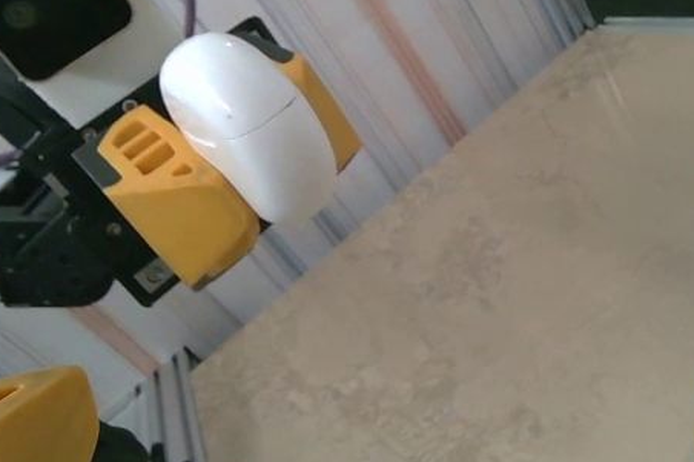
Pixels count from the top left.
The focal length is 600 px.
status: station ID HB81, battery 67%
Q1. how far left-right is the spot @ (251, 120) relative to the hand
[centimeters]
A1. Left: 3.1 centimetres.

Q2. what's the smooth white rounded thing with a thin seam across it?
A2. Looks like a computer mouse.

Q3. If the gripper moves 3 centimetres in the direction it points, is it still short of the spot @ (251, 120), or not?
A3. Yes.

Q4. In the wrist image, what vertical offset does the spot @ (251, 120) have from the end effector's pointing axis, in centimeters?
A4. Up: 3.0 centimetres.

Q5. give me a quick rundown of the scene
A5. A yellow and black robot gripper is up at the upper left with a white, mouse-like object between its jaws. A beige mottled tabletop fills most of the right side, with a pale striped surface behind it. Part of another yellow piece shows in the bottom left corner.

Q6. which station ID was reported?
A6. HB81

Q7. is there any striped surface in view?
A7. Yes, there's a pale striped surface behind the gripper.

